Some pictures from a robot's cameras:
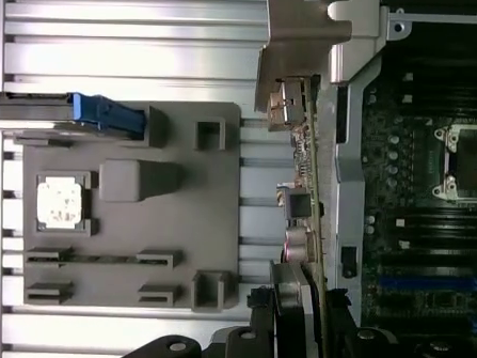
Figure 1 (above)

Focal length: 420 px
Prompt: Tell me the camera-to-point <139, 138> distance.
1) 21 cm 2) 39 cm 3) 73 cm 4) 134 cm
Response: 2)

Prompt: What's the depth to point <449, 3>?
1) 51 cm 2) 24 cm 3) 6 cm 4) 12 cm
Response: 2)

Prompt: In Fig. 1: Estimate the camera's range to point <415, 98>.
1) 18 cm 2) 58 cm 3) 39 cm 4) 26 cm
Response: 3)

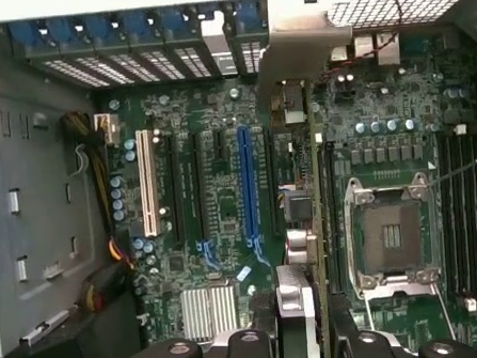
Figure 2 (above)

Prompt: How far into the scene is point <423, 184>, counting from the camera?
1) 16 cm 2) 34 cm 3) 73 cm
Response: 2)

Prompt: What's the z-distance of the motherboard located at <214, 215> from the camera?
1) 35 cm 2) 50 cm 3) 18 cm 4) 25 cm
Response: 1)

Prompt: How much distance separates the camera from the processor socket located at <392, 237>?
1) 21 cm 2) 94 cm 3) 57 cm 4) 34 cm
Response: 4)

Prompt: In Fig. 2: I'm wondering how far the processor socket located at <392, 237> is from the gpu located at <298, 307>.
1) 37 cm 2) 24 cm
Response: 2)

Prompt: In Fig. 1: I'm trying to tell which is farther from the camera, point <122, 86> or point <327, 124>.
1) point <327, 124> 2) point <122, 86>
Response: 2)

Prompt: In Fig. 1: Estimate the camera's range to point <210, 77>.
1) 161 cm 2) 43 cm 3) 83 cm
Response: 2)

